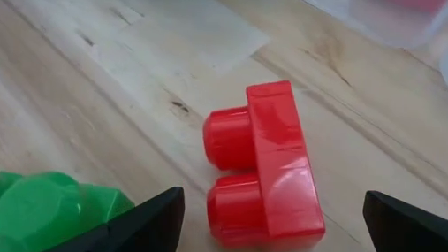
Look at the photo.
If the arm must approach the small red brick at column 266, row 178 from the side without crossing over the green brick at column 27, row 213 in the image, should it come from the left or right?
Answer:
right
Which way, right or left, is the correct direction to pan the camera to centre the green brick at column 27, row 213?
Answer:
left
